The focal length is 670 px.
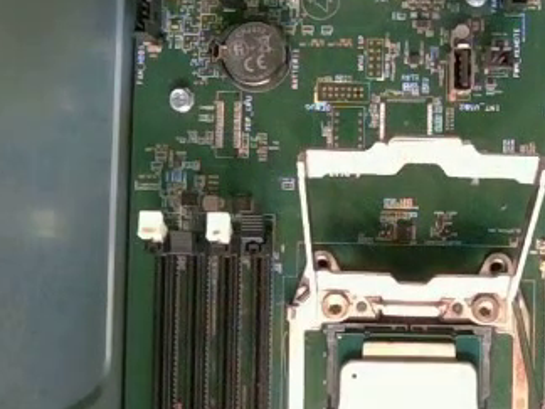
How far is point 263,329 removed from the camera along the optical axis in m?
0.214

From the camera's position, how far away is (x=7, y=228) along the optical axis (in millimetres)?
162

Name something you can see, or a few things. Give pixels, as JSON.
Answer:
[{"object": "cpu cover", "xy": [421, 162]}]

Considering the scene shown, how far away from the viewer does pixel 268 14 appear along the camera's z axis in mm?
217

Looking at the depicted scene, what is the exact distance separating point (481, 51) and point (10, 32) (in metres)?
0.133

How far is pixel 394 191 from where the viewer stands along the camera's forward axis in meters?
0.209

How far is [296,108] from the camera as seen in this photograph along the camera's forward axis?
21.5cm

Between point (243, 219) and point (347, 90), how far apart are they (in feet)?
0.174

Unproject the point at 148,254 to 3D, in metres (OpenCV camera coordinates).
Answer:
(-0.038, 0.016, 0.221)

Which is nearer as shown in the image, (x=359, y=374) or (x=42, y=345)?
(x=42, y=345)

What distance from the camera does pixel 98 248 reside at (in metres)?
0.211

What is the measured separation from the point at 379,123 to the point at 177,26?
73 millimetres

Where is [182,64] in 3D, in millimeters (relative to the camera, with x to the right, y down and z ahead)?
(-29, -46, 221)

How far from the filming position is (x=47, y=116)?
0.178 metres

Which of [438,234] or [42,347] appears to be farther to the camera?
[438,234]

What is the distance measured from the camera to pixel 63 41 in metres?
0.185

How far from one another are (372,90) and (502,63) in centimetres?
4.2
